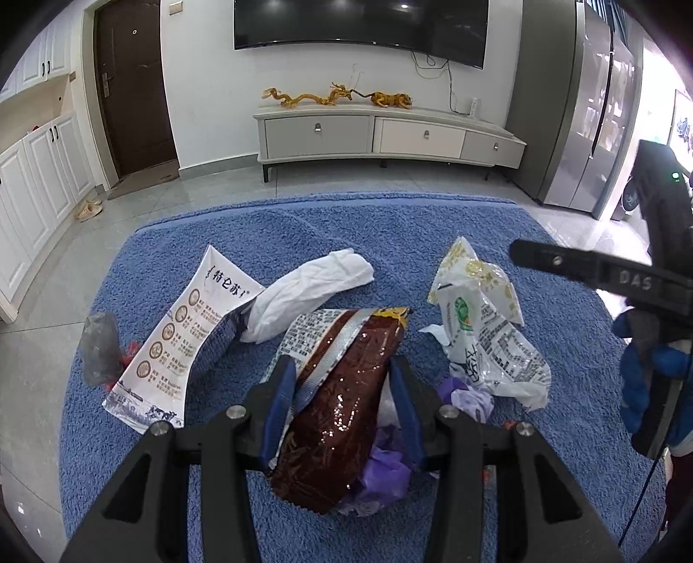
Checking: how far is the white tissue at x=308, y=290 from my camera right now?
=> 18.4 centimeters
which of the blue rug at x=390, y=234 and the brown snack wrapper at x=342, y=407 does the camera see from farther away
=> The blue rug
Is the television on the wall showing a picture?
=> No, its screen is dark.
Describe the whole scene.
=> Crumpled wrappers and packets are scattered on a blue, textured mat in a room with a grey tiled floor. A black gripper is closing around a brown wrapper, while a gloved hand holds another black device on the right. Behind them are a low cabinet with golden ornaments, a wall-mounted television, a brown door and a large silver fridge.
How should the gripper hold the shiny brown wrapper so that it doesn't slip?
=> Pinch it firmly across the middle.
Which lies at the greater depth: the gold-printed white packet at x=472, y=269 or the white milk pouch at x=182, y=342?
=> The gold-printed white packet
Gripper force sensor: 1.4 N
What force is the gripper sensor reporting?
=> 1.4 N
